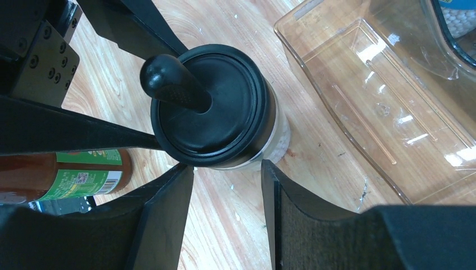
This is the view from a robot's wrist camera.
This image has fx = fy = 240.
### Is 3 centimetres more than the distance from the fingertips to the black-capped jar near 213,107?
no

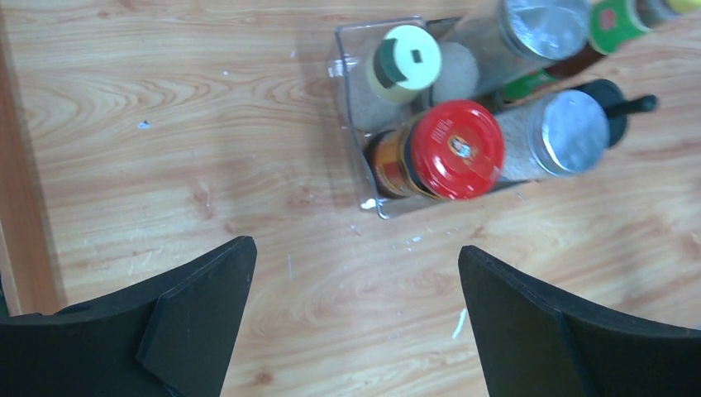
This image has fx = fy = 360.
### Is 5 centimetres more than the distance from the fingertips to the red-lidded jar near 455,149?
no

